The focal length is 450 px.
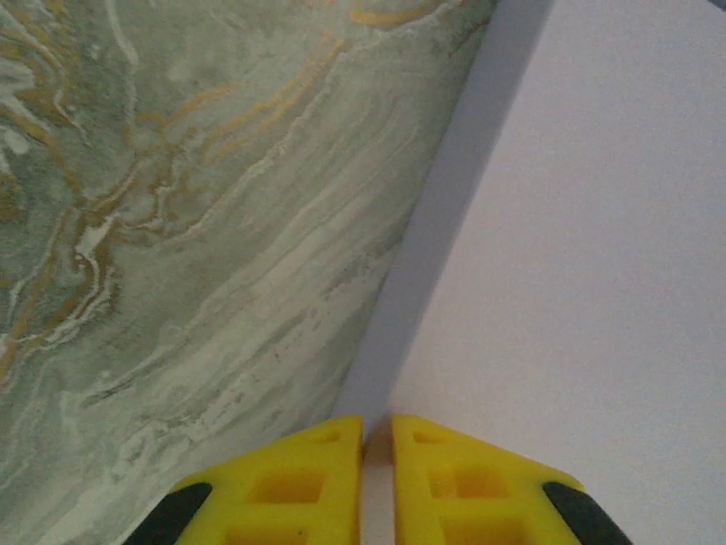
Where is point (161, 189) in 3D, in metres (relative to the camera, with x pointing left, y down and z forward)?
(0.046, -0.019, 0.098)

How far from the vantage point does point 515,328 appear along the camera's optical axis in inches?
3.99

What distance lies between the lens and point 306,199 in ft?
0.369

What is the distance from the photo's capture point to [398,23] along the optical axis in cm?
11.1

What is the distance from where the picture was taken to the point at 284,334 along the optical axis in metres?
0.119

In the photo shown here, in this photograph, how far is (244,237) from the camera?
0.355ft

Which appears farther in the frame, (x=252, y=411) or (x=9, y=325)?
(x=252, y=411)

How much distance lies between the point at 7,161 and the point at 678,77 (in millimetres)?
145

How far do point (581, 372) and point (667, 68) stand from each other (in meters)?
0.074

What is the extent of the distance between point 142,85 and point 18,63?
0.020 metres

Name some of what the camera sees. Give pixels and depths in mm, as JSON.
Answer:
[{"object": "box", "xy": [590, 228], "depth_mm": 102}]

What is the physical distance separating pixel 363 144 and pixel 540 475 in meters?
0.085

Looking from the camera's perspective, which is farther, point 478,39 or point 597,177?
point 478,39

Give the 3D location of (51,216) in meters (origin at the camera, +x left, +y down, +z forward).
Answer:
(0.065, -0.012, 0.090)

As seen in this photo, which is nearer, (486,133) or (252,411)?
(486,133)

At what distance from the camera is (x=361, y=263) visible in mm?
124

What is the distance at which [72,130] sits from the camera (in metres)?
0.088

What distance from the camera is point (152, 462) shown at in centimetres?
11.3
